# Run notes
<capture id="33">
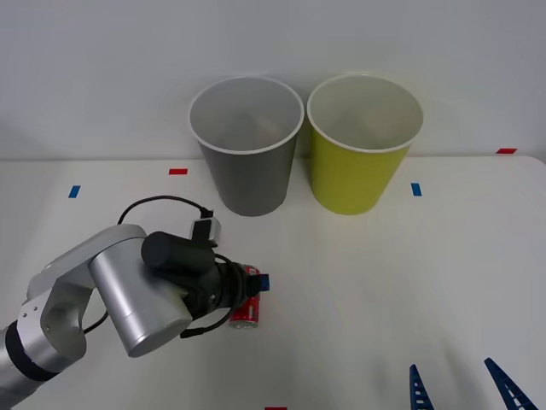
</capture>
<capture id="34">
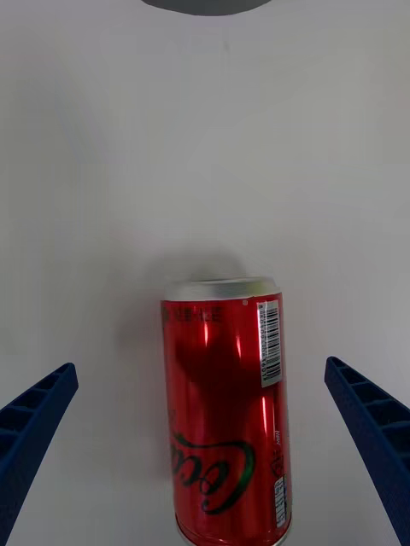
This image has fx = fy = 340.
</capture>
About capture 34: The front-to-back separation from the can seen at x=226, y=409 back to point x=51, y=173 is 1.3 inches.
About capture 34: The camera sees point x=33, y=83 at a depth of 6.2 inches.
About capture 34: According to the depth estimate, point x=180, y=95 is 6.8 inches from the camera.
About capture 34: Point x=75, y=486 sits 6.3 inches from the camera.
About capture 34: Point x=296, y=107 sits 7.4 inches from the camera.
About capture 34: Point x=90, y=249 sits 6.4 inches from the camera.
